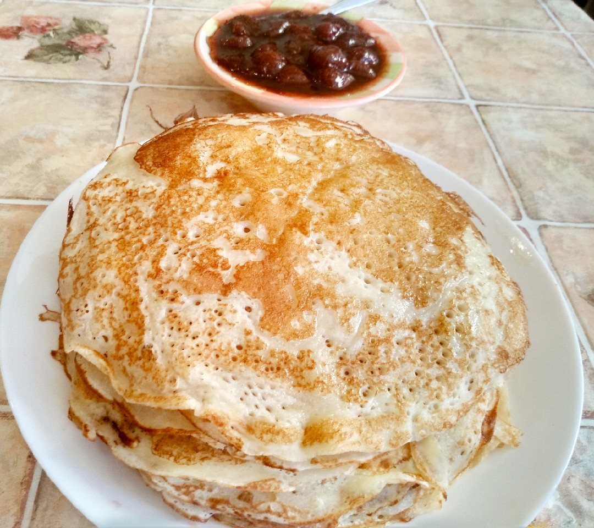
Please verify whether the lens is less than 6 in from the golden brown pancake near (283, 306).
nope
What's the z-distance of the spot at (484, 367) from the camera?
approx. 12.9 in
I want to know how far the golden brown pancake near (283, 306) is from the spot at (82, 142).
approx. 8.3 in
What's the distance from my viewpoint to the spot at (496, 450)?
approx. 13.4 in
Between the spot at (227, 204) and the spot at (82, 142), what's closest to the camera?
the spot at (227, 204)
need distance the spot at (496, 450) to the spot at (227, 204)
approx. 6.6 in
